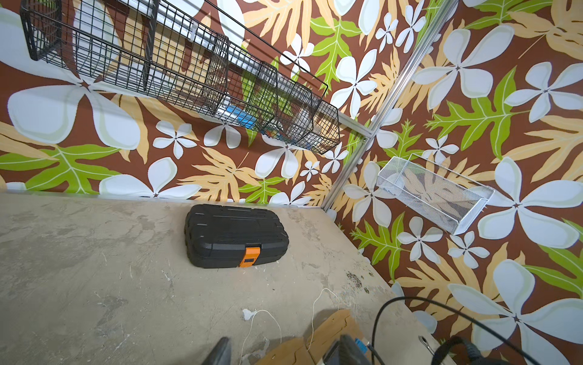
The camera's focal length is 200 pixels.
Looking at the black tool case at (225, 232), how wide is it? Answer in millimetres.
Looks like 137 mm.

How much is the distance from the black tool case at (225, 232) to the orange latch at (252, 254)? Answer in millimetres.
Close to 73 mm.

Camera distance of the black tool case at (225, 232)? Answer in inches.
About 17.1 in from the camera.

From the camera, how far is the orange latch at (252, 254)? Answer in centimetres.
Roughly 44.7 cm from the viewpoint.

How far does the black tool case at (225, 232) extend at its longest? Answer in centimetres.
23.3 cm or so.

